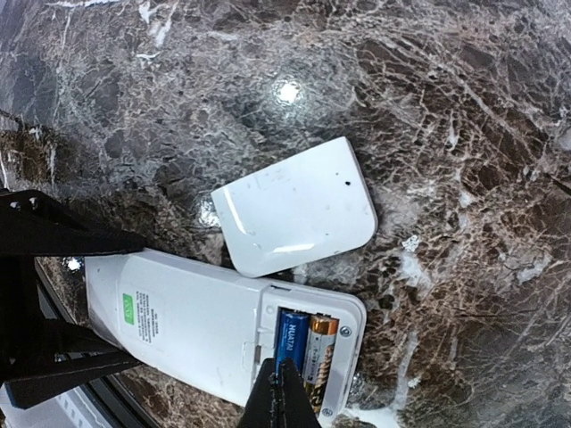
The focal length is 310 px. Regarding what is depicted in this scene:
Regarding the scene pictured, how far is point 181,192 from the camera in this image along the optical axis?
0.13 meters

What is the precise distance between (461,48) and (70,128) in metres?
0.22

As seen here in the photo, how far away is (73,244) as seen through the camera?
0.348 ft

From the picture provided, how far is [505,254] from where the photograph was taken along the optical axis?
0.280ft

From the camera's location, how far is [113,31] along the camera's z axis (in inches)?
5.98

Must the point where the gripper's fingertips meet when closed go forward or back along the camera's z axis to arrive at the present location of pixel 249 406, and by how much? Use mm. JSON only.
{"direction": "back", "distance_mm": 29}

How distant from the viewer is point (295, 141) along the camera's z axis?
112 millimetres

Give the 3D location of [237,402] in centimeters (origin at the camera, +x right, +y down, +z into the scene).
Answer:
(-1.6, 7.7, 10.8)

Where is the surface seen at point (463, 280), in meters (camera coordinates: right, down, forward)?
(0.065, 0.023, 0.092)

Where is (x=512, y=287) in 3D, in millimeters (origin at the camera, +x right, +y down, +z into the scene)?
(84, 26, 84)

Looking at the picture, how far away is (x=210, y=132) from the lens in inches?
4.95

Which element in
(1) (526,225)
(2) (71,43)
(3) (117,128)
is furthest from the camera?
(2) (71,43)

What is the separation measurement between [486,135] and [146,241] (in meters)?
0.15

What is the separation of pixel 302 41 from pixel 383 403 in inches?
5.90

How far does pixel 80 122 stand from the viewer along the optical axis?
163mm

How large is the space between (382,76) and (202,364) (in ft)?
0.43

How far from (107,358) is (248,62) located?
0.498 feet

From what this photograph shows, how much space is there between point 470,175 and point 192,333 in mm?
119

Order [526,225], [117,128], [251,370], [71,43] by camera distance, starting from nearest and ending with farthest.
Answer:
[526,225], [251,370], [117,128], [71,43]

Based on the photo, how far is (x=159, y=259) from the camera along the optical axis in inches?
4.74

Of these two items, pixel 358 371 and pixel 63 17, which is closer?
pixel 358 371

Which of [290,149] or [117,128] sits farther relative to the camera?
[117,128]

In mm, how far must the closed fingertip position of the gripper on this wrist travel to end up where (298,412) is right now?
32

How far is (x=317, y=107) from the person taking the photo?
108mm

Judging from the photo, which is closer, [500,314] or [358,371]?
[500,314]

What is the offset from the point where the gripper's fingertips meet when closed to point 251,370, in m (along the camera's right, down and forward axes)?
(-0.010, 0.007, 0.011)

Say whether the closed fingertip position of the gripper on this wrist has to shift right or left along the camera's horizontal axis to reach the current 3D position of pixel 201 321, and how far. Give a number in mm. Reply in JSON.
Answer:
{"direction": "left", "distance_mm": 30}
